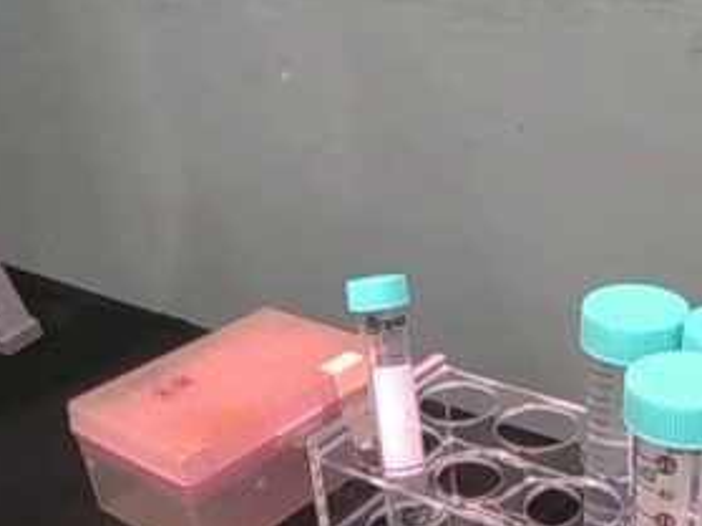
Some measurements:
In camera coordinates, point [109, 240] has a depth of 1226 millimeters.
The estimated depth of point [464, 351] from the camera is 889 millimeters.
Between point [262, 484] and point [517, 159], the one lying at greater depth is point [517, 159].
